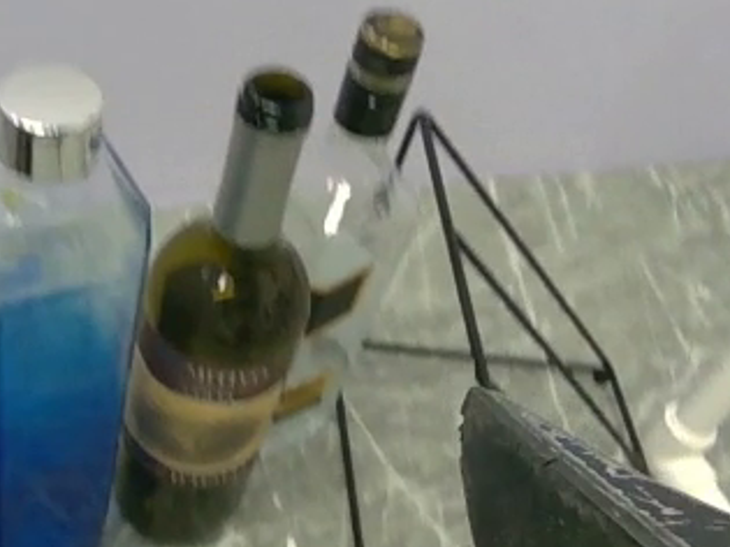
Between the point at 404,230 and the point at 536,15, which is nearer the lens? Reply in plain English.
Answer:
Looking at the point at 536,15 and the point at 404,230, the camera sits closer to the point at 404,230.
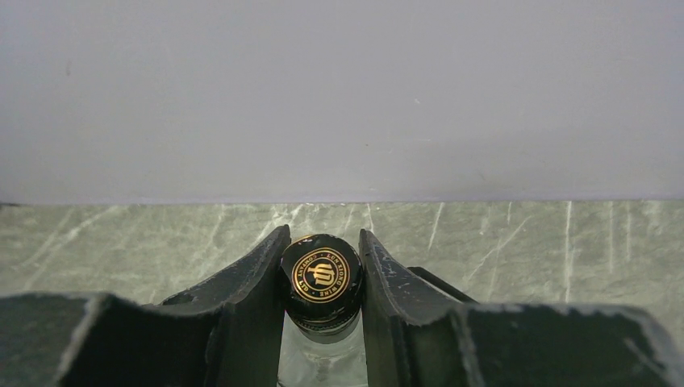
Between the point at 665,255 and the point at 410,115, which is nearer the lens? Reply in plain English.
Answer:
Looking at the point at 410,115 and the point at 665,255, the camera sits closer to the point at 410,115.
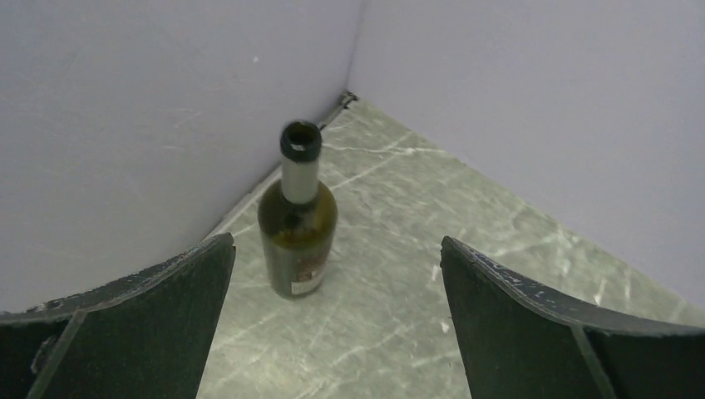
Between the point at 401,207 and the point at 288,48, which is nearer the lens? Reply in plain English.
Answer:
Looking at the point at 288,48 and the point at 401,207, the camera sits closer to the point at 288,48.
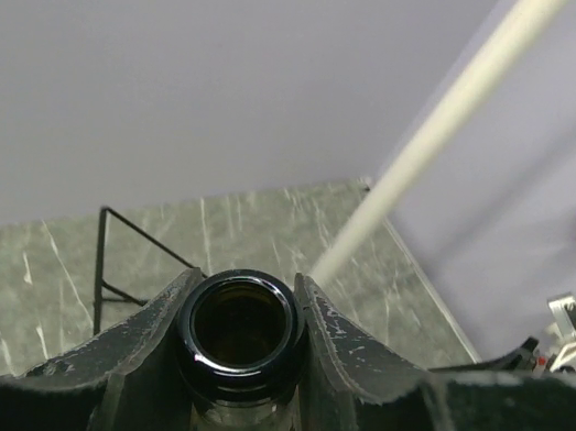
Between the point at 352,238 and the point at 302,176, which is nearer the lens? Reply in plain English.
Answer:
Looking at the point at 302,176 and the point at 352,238, the camera sits closer to the point at 352,238.
